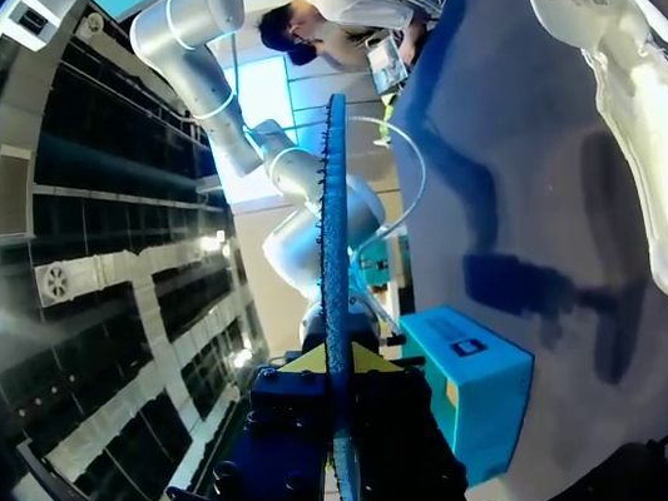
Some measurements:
(1) How far does the surface at <290, 207> lie from the point of view of this shot, in meters? Just the number.
Solution: 2.27
(2) How far does the surface at <464, 118> lie from the point of view of this shot, in meters? Just the number.
Solution: 0.41
(3) How far does the surface at <421, 261> lie from the point of view of this shot, in meters? Just the number.
Solution: 0.83
(4) How far does the surface at <471, 162> lie from the point of view of this shot, in meters? Just the number.
Solution: 0.43
(5) How far does the surface at <191, 356> lie from the point of view of this shot, in meters? Just the number.
Solution: 4.43
(6) How far does the surface at <367, 254> lie from the point of view of this shot, in meters? Just the number.
Solution: 1.67
